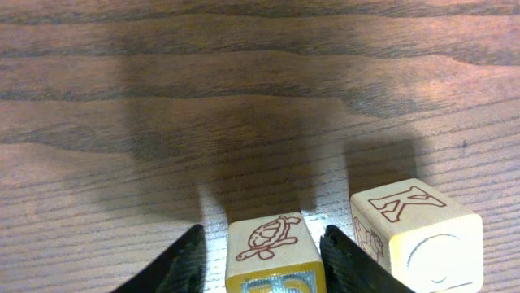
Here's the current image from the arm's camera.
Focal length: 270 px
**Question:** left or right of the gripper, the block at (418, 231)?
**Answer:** Right.

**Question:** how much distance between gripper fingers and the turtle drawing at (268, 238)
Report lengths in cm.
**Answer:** 0.6 cm.

